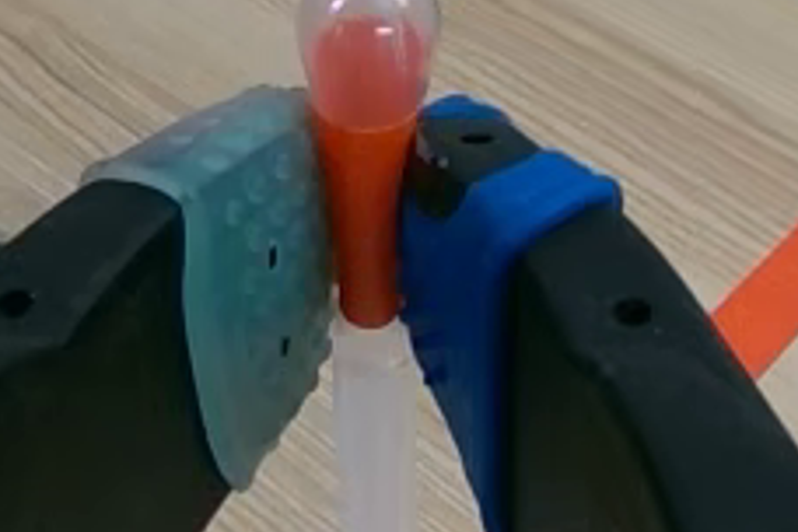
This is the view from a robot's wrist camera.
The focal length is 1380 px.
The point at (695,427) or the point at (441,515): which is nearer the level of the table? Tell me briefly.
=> Of the point at (695,427) and the point at (441,515), the point at (441,515) is lower.
